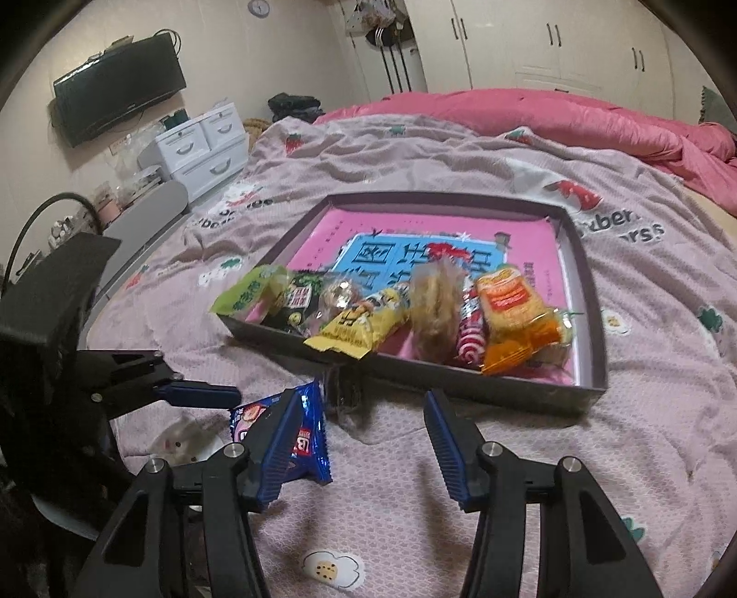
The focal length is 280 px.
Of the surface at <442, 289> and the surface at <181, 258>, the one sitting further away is the surface at <181, 258>.
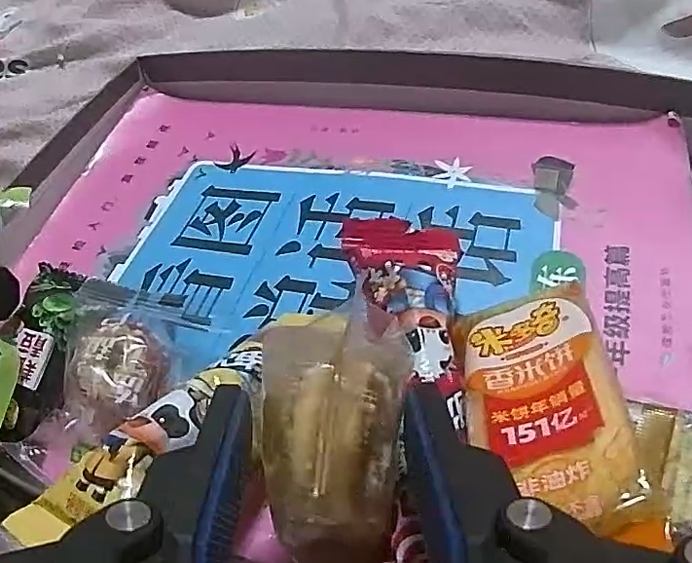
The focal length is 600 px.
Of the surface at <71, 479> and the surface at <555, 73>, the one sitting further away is the surface at <555, 73>.
